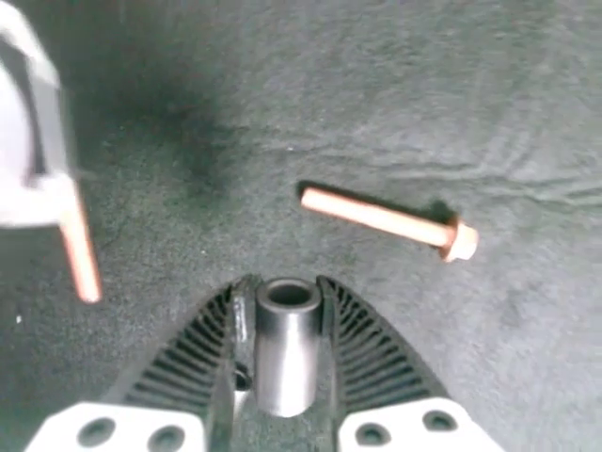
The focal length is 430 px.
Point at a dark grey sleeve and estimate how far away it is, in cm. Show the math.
Location: (285, 343)
Edges: (285, 417), (289, 278)
Size in the image = sqrt((289 - 285)^2 + (417 - 278)^2) = 139 px
Real size: about 4.2 cm
Depth = focal length * real size / size in the image = 430 * 4.2 / 139 = 13.0 cm
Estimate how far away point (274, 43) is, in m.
0.183
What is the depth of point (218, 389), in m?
0.088
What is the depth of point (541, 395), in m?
0.221
